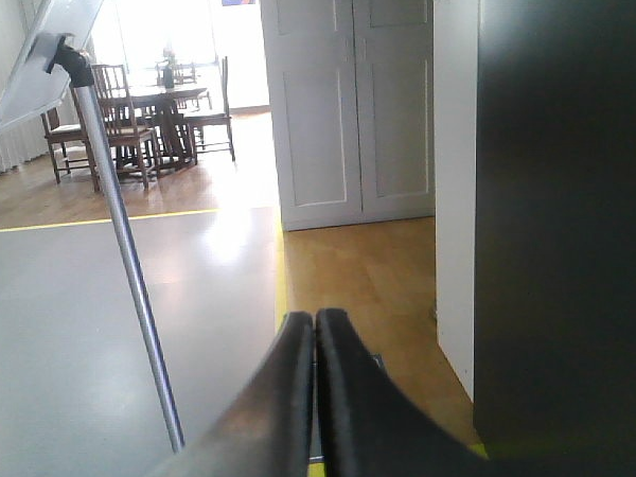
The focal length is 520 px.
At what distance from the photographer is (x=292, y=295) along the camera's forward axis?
82.35 inches

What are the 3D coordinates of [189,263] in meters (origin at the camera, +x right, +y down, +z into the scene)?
(-0.619, 0.120, 2.522)

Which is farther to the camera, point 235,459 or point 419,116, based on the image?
point 419,116

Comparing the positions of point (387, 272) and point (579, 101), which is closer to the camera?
point (579, 101)

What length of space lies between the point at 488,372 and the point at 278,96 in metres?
1.735

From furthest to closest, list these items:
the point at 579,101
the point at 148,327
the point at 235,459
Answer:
the point at 148,327, the point at 579,101, the point at 235,459

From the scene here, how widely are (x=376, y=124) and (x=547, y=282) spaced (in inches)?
73.45

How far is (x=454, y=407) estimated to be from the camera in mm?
1446

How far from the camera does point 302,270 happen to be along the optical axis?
2.290m

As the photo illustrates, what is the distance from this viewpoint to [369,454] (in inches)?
2.64

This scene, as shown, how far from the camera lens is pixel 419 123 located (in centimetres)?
263.7

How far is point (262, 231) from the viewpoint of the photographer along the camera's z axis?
9.220ft

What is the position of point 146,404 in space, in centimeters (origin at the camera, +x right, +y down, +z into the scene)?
(-48.9, 47.2, 153.0)

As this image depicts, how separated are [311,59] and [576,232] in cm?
196.7

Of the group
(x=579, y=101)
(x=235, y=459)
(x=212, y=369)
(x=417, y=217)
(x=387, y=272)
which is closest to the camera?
(x=235, y=459)

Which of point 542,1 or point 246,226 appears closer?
point 542,1

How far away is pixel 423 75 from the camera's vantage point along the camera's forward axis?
2.555m

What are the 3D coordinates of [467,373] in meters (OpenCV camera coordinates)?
(0.404, 0.365, 1.459)

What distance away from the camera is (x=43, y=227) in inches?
132.49

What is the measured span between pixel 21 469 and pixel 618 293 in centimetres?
139.5

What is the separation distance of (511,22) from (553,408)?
2.107ft

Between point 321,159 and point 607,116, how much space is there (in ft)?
6.691

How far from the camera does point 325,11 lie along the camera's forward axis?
241.4 centimetres
